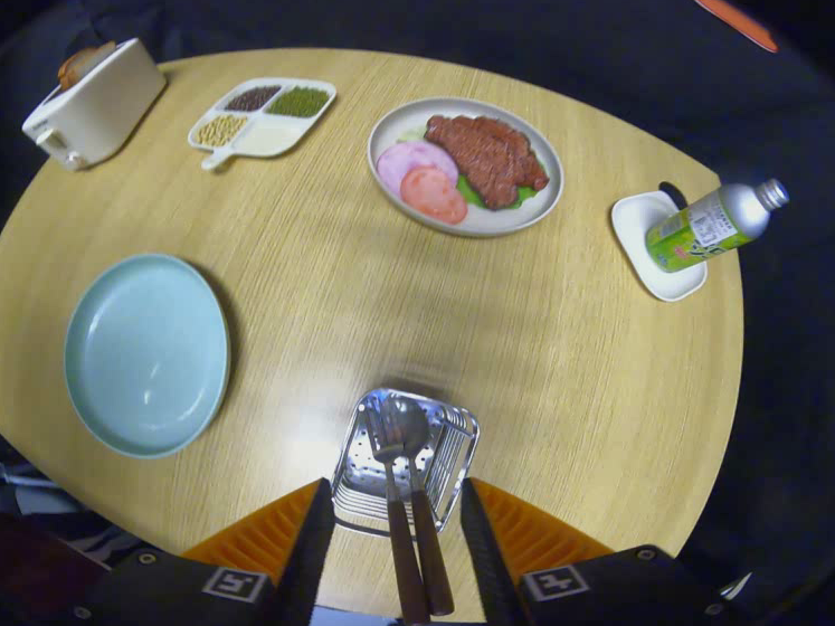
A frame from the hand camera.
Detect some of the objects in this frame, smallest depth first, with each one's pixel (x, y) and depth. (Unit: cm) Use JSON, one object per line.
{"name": "silver metal tray", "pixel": [359, 481], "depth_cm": 28.3}
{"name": "light blue plate", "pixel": [146, 359], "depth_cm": 28.7}
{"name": "brown meat", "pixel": [494, 157], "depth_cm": 30.3}
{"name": "tomato slice", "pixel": [428, 190], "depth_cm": 31.2}
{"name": "white oval plate", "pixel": [480, 223], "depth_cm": 31.7}
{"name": "white divided dish", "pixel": [264, 134], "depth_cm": 32.0}
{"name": "white divided dish", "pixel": [632, 217], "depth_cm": 32.5}

